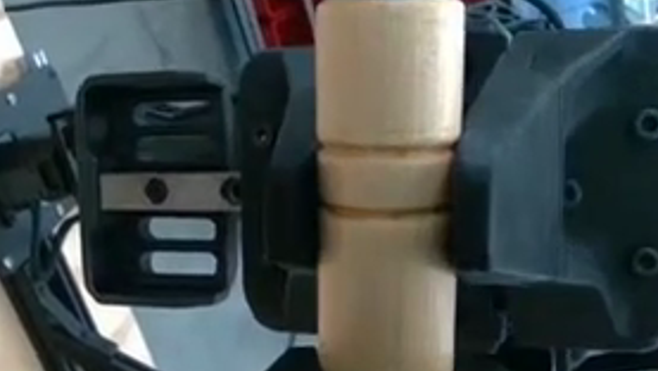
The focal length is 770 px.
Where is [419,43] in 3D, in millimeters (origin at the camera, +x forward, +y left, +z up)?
(89, -10, 16)

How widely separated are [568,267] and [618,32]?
0.044m

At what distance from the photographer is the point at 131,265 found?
0.644 feet

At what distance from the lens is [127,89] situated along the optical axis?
0.196m

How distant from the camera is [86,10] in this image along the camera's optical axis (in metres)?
2.959

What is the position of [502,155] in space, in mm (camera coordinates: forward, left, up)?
(93, -21, 3)

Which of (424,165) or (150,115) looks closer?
(424,165)

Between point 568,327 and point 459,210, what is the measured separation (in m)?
0.071

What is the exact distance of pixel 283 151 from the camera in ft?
0.327

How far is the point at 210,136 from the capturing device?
19.4 centimetres

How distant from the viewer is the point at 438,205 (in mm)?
93

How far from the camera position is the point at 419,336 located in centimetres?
9.3

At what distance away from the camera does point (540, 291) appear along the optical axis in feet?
0.490

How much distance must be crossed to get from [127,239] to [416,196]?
0.122 metres

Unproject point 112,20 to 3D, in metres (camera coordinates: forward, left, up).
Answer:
(3.182, 0.881, 0.665)

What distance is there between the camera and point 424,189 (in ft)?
0.301

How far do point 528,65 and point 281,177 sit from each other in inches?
2.00

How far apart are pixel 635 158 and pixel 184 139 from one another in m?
0.107
